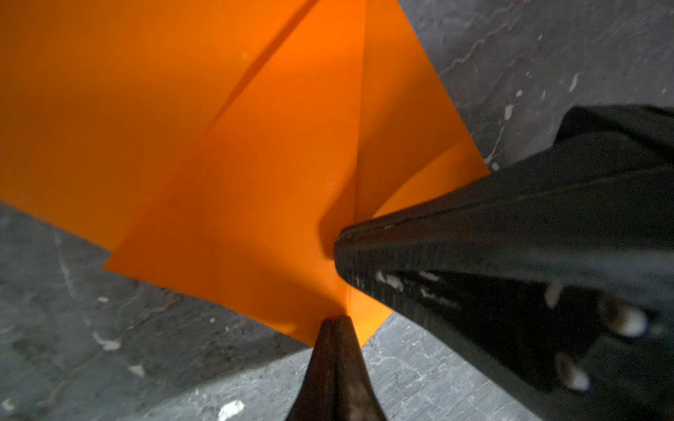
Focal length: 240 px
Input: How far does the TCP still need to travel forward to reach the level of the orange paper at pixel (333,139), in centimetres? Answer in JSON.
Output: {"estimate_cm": 1.1}
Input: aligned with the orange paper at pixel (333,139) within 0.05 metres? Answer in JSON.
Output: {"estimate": false}
